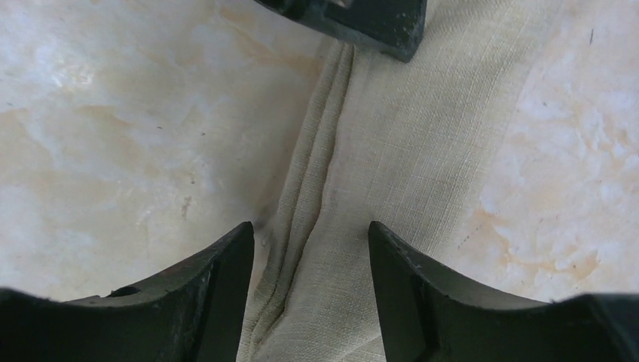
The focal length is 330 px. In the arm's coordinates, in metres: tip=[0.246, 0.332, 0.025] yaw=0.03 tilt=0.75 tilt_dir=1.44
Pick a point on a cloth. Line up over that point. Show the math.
Cloth: pixel (407, 121)
Spot straight below the gripper: (311, 228)
Error right in the picture ≈ 0.039 m
Error up in the picture ≈ 0.048 m
Picture right, in the arm's axes = (cos(yaw), sin(yaw)) = (cos(0.03), sin(0.03)) = (1.000, 0.030)
Picture up, in the arm's axes = (-sin(yaw), cos(yaw)) = (-0.030, 1.000)
Move = error right * picture right + error up * picture up = 0.039 * (1.000, 0.030) + 0.048 * (-0.030, 1.000) = (0.038, 0.049) m
Goal = tip + move = (0.246, 0.332) + (0.038, 0.049) = (0.284, 0.381) m
Distance to move = sqrt(0.038^2 + 0.049^2) = 0.062 m
Lined up before moving (within 0.02 m)? 0.062 >= 0.02, so no
